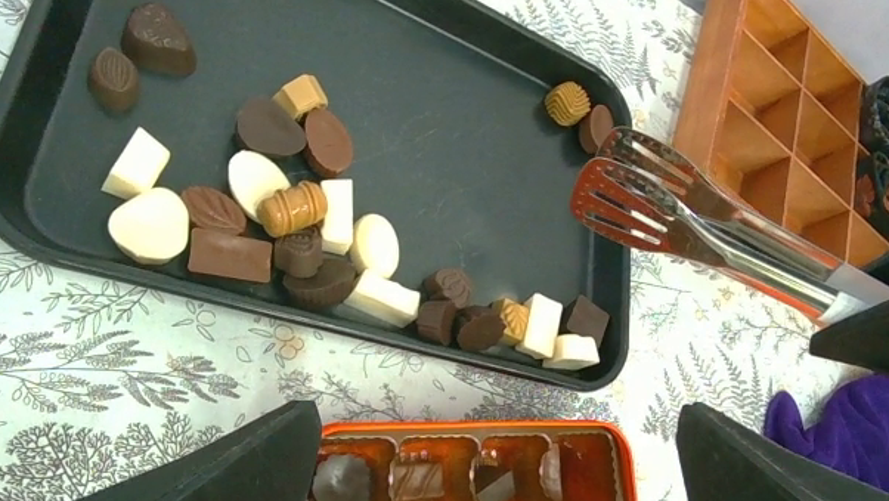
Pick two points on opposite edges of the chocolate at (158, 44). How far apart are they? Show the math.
True size ≈ 2.9 cm
Edges: (138, 65), (179, 23)
Size in pixels = √((179 − 138)² + (65 − 23)²) = 59 px
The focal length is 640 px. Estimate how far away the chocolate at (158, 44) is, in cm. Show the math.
Depth = focal length × true size / size in pixels = 640 × 2.9 / 59 = 31.5 cm
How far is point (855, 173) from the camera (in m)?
0.582
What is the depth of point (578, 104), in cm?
44.7
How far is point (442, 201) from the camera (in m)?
0.388
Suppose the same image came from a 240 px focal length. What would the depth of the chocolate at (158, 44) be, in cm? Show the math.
Depth = focal length × true size / size in pixels = 240 × 2.9 / 59 = 11.8 cm
